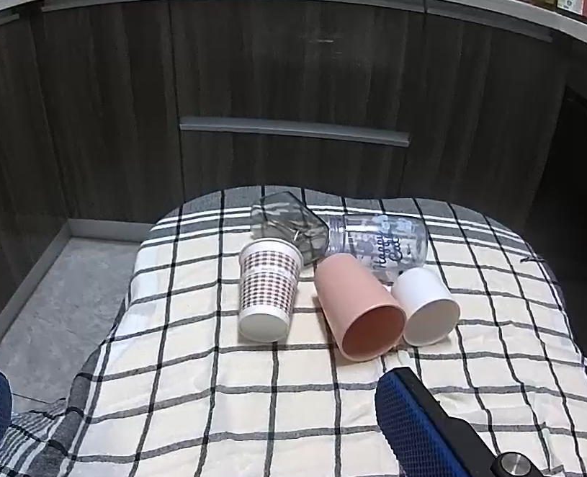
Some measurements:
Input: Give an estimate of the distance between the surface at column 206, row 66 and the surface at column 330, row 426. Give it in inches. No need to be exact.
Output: 34 inches
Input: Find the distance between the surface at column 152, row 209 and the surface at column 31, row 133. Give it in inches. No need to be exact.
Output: 16 inches
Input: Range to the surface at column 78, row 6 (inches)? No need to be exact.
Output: 34 inches
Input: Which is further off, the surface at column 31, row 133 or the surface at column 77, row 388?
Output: the surface at column 31, row 133
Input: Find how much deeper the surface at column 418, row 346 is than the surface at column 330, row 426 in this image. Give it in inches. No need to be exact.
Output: 4 inches
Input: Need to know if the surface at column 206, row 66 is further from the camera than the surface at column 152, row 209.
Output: no
